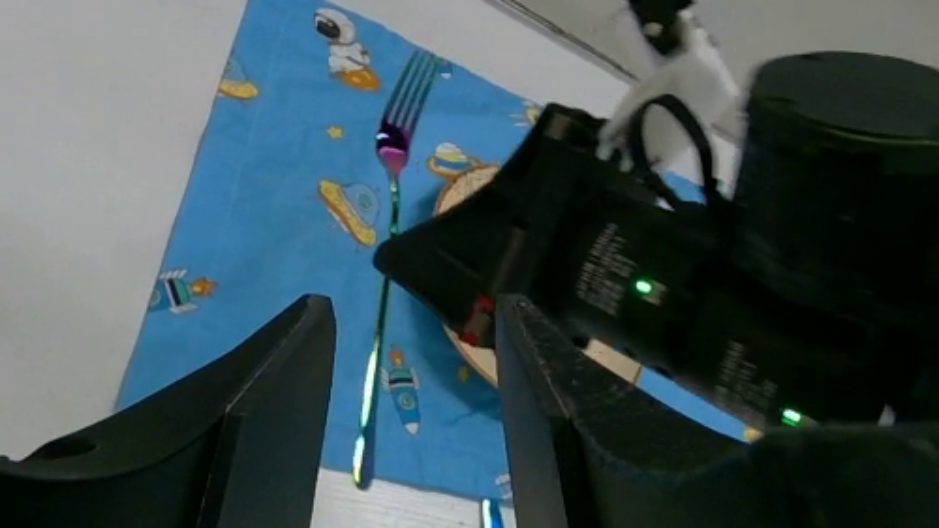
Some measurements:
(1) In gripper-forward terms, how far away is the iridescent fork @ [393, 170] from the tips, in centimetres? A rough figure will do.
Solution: 29 centimetres
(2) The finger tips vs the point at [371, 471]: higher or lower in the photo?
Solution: higher
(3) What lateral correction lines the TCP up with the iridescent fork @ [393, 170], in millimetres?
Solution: left: 26 millimetres
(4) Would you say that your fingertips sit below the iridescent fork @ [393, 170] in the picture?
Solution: yes
